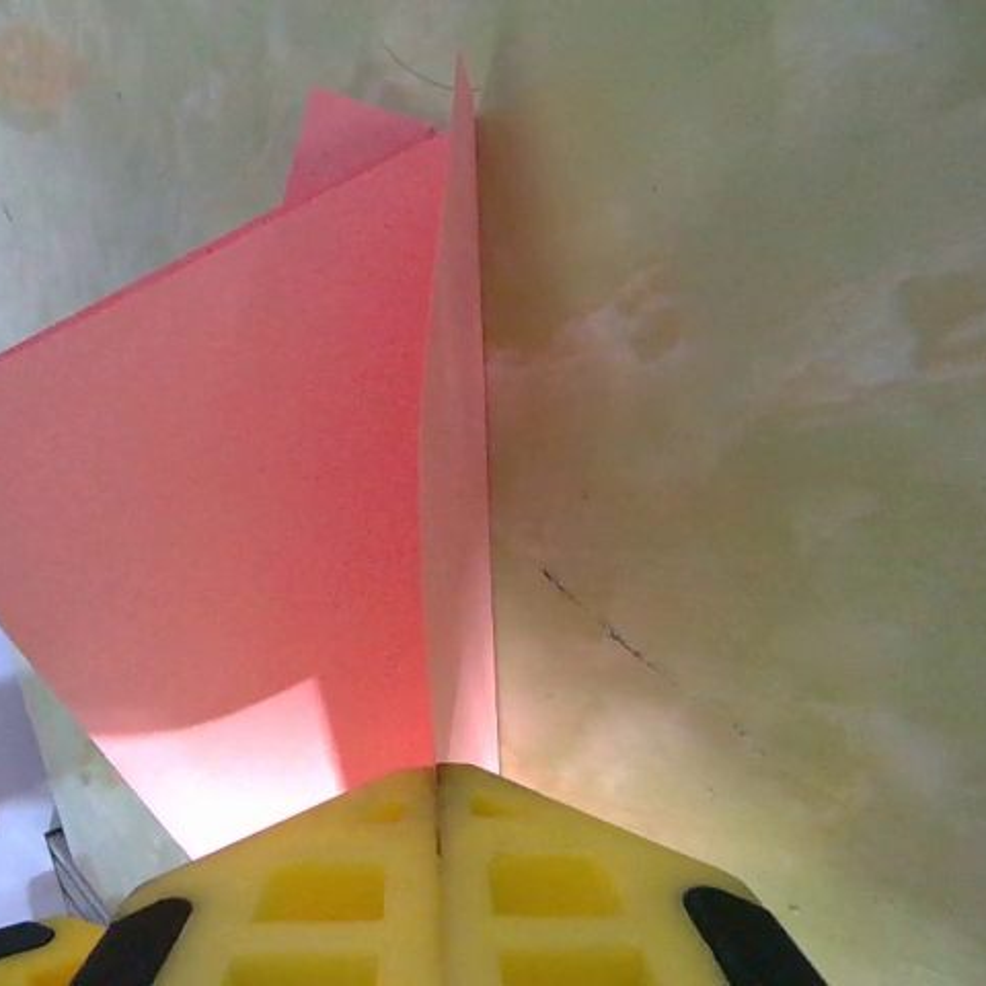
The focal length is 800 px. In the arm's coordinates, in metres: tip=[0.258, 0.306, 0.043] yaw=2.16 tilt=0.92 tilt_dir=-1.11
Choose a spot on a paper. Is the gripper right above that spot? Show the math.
Paper: at (208, 491)
Spot straight below the gripper: (608, 712)
Error right in the picture ≈ -0.060 m
Error up in the picture ≈ 0.024 m
Picture right, in the arm's axes = (cos(yaw), sin(yaw)) = (cos(2.16), sin(2.16)) = (-0.556, 0.831)
Picture up, in the arm's axes = (-sin(yaw), cos(yaw)) = (-0.831, -0.556)
Move = error right × picture right + error up × picture up = -0.060 × (-0.556, 0.831) + 0.024 × (-0.831, -0.556) = (0.013, -0.063) m
Target = tip + move = (0.258, 0.306) + (0.013, -0.063) = (0.271, 0.243) m
Distance to move = √(0.013² + (-0.063)²) = 0.064 m
Lined up (within 0.02 m)? 0.064 ≥ 0.02, so no
